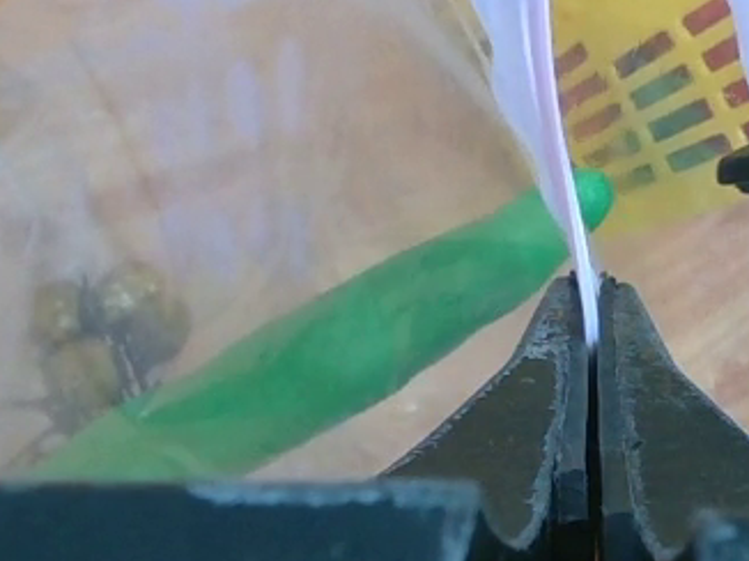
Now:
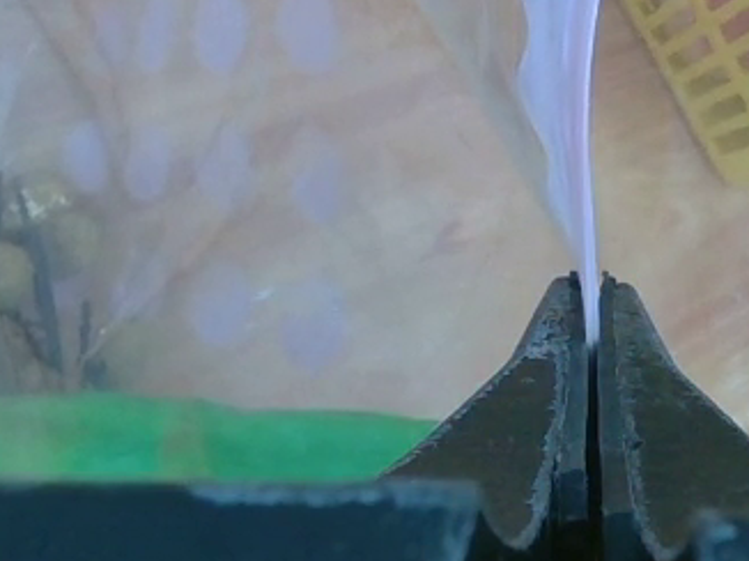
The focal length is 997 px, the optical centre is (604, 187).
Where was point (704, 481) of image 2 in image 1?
on the gripper
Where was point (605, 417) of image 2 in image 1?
on the gripper
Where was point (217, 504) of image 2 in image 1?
on the gripper
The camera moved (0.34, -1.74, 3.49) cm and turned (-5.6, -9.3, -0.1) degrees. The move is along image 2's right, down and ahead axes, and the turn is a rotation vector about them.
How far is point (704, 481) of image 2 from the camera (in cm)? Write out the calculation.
Match in image 1: it moves with the camera, so can't triangulate
Estimated depth ≈ 7.9 cm
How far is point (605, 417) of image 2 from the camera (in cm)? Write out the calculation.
Match in image 1: it moves with the camera, so can't triangulate
Estimated depth ≈ 9.6 cm
